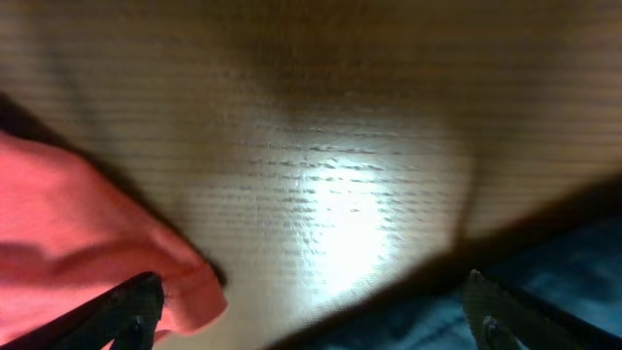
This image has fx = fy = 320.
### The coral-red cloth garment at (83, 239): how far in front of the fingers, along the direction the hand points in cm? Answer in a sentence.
The forward distance from the fingertips along the gripper's pointing direction to the coral-red cloth garment is 0.5 centimeters.

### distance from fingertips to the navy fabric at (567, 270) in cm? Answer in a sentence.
The distance separating the navy fabric from the fingertips is 7.7 centimeters.

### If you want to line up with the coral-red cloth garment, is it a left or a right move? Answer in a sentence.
With the gripper as reference, the coral-red cloth garment sits to the left.

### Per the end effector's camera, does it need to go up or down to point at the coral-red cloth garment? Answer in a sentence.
Per the wrist feed, pointing the jaws at the coral-red cloth garment needs a move up.

